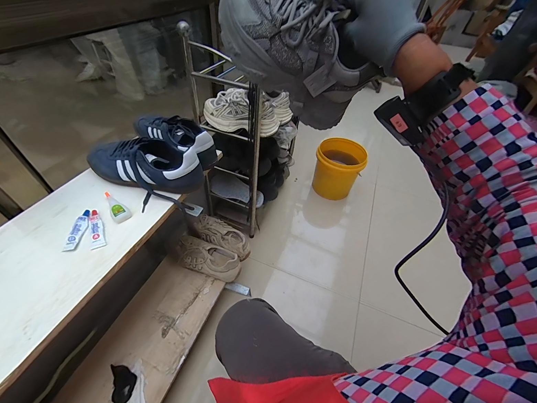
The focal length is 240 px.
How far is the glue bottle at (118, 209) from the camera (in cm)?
49.3
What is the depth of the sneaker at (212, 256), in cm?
81.6
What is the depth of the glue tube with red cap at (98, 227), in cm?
45.5
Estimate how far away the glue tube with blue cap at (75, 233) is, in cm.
45.0
